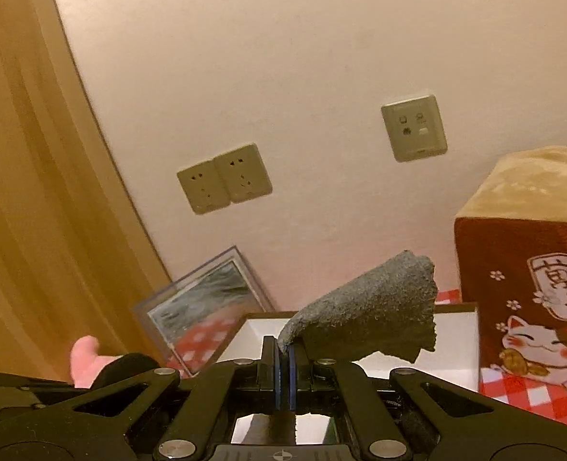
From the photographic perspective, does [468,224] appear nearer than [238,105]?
Yes

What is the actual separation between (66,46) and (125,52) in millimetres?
161

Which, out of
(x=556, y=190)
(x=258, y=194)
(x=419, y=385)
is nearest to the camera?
(x=419, y=385)

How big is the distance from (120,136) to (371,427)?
2.353 feet

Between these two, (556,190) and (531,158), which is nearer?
(556,190)

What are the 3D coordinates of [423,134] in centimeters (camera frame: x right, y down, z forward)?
(20.7, -14.4, 49.2)

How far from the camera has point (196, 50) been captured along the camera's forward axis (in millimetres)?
539

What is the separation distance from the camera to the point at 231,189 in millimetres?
629

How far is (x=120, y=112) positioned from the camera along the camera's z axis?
2.052 ft

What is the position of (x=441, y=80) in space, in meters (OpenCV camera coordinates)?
(0.226, -0.221, 0.452)

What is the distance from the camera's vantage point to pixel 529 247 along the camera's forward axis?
29.2cm

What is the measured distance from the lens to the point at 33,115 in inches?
19.53

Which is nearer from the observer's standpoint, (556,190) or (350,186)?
(556,190)

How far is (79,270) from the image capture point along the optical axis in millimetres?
546

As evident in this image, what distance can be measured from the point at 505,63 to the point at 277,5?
0.35m

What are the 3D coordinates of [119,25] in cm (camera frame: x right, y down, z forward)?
(-30.5, -39.4, 54.7)

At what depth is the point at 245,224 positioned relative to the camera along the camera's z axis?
654mm

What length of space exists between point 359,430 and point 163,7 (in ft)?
2.19

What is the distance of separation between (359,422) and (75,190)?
65.0 cm

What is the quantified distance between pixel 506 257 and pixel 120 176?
68.5cm

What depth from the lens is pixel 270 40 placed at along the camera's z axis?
0.50m

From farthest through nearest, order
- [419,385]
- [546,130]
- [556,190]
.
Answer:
[546,130], [556,190], [419,385]

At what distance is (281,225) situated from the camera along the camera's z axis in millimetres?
634
